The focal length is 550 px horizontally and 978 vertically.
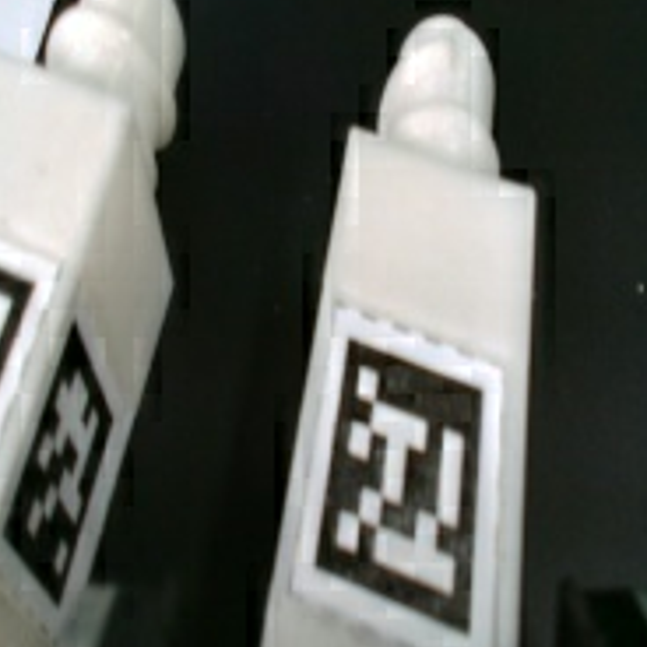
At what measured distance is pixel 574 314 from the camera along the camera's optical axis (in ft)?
0.38

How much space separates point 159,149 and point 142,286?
0.03 metres

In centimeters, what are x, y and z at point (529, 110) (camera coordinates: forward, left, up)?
(13.5, -5.0, 2.9)

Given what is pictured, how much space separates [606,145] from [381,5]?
2.31 inches

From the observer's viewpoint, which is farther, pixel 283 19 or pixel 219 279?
pixel 283 19

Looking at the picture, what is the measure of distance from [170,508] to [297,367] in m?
0.03

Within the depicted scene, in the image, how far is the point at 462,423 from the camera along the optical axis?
0.241 ft

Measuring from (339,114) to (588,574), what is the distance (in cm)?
7.7

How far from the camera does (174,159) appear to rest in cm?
12.7

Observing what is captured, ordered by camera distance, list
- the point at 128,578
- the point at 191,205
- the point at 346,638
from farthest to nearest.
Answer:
the point at 191,205 > the point at 128,578 > the point at 346,638

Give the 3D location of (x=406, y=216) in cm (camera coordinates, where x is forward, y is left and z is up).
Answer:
(8.4, -1.3, 0.9)

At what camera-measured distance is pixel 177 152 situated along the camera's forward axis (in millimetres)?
128

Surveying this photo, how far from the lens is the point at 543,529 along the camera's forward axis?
0.10 meters

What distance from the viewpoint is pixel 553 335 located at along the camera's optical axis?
0.12 metres

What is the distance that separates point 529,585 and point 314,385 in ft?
0.16

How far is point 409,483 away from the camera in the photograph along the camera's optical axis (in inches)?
2.78

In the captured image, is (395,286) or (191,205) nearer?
(395,286)

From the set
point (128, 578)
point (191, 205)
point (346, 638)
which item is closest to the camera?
point (346, 638)

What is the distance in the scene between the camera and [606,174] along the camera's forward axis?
0.13 meters

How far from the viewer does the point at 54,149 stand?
0.285 ft

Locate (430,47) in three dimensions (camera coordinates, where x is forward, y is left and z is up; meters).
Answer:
(0.103, -0.020, 0.029)

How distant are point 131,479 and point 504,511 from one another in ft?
0.22
